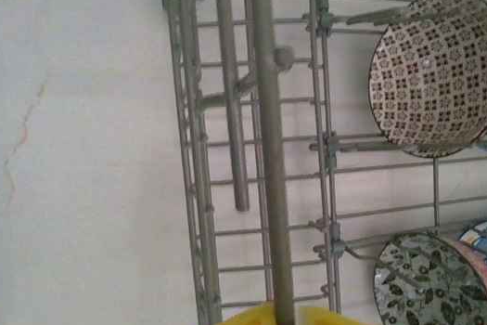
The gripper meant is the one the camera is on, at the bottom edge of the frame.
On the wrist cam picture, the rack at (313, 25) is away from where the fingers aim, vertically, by 6.2 cm up.
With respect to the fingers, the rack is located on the right.
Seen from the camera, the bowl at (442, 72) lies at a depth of 30.5 cm.
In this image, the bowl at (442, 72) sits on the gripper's right.
